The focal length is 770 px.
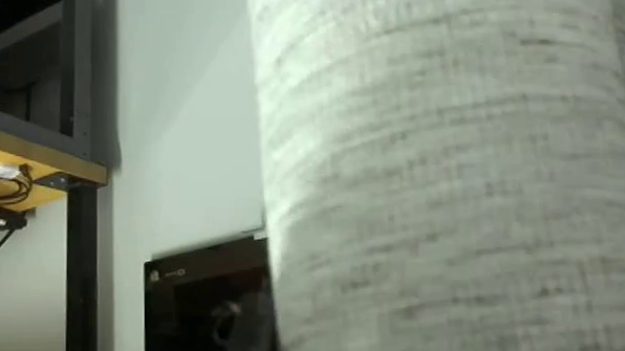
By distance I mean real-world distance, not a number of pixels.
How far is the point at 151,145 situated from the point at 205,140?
0.168 metres

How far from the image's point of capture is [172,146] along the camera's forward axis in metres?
1.830

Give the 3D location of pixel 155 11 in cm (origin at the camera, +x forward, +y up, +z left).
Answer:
(196.9, 41.2, 39.4)

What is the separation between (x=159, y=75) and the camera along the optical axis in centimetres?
190.8

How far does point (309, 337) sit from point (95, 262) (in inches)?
71.10

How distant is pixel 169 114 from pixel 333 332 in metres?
1.771

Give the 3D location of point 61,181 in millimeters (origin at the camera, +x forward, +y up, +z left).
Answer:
(1816, -16, 590)

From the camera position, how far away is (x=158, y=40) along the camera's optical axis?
1.935 m

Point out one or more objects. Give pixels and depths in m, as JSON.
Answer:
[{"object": "dark screen", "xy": [200, 287], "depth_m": 1.687}]

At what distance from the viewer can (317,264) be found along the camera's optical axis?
0.453ft

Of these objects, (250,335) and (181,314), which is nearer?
(250,335)

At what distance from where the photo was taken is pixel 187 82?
6.079 ft

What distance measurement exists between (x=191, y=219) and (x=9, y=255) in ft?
1.789

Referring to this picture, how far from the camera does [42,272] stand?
1878mm

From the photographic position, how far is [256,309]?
0.148m

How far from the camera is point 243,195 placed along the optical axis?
1677 millimetres
